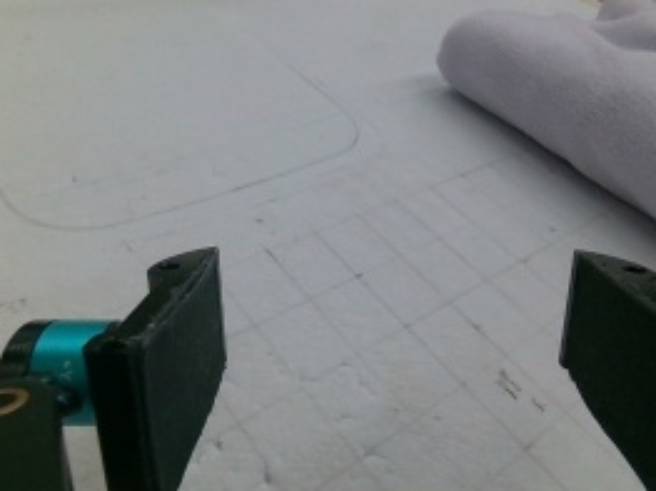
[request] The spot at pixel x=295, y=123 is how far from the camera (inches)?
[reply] about 9.4in
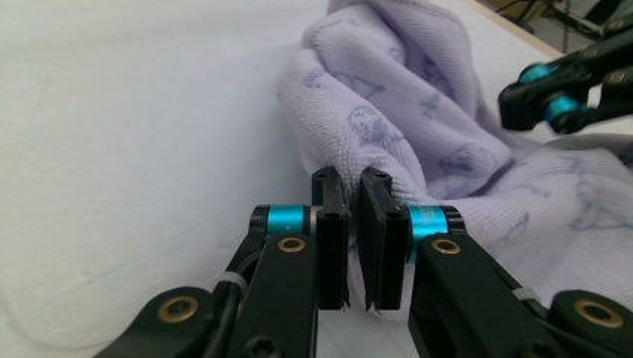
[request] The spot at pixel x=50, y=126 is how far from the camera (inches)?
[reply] about 5.9in
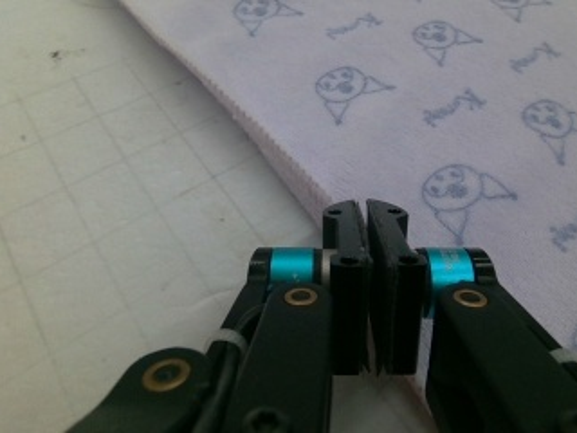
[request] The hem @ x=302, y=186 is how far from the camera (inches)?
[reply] about 5.0in
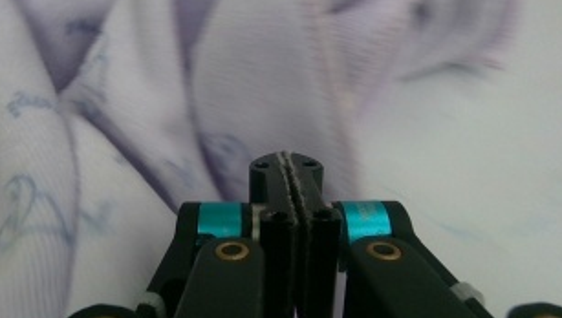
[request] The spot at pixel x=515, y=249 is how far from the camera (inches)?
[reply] about 5.5in
